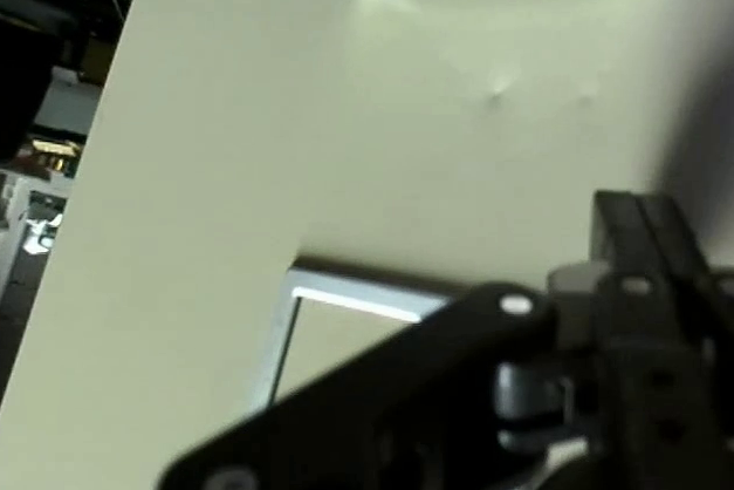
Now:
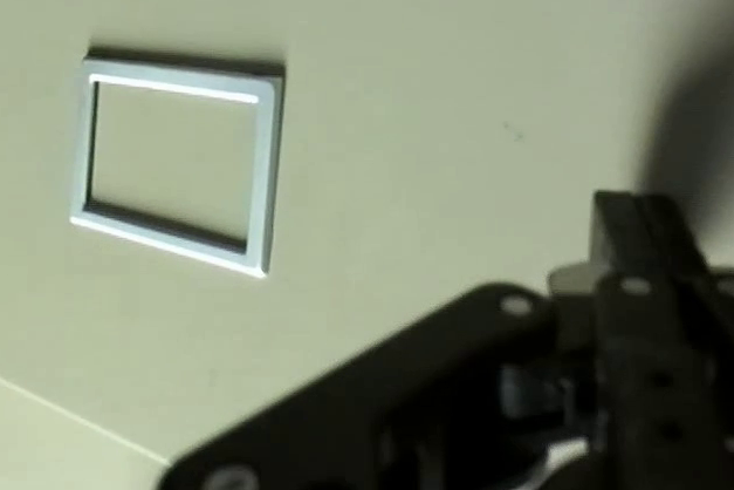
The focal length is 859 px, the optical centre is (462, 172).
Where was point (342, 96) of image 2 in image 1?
hidden
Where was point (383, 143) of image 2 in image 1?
hidden
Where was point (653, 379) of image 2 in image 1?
on the gripper
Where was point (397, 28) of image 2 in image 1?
out of view
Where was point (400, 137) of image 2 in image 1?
out of view
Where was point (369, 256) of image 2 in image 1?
out of view
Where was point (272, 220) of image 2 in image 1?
out of view
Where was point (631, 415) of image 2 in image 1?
on the gripper
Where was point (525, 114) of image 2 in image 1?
out of view
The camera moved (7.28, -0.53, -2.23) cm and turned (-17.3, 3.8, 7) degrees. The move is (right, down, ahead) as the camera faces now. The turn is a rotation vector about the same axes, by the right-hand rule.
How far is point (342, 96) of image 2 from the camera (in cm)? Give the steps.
In image 1: hidden, so can't triangulate
Depth by eye ≈ 24.8 cm
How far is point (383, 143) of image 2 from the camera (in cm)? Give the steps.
In image 1: hidden, so can't triangulate
Depth by eye ≈ 23.9 cm
